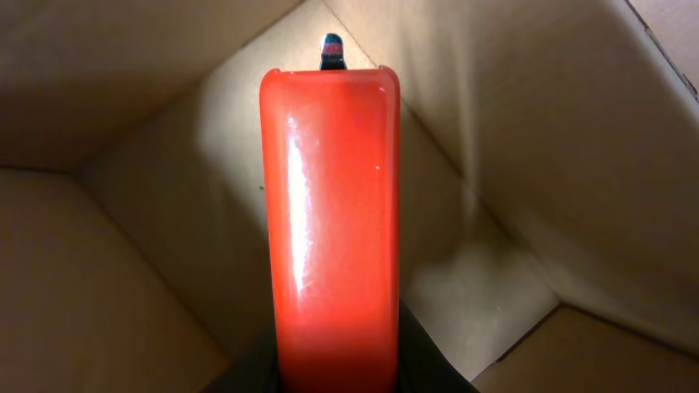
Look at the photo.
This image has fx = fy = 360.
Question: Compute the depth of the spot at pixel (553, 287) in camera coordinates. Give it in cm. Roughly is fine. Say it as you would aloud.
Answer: sixteen centimetres

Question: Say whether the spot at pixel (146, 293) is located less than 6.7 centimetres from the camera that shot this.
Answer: no

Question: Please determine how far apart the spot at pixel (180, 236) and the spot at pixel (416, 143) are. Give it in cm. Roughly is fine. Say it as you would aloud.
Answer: eleven centimetres

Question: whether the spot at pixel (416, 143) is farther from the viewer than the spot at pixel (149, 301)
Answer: yes

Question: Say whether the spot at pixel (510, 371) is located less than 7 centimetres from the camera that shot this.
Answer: no

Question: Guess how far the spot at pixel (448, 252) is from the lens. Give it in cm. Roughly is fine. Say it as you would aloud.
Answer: sixteen centimetres

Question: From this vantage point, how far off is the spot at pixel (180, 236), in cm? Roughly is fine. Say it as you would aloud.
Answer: fifteen centimetres

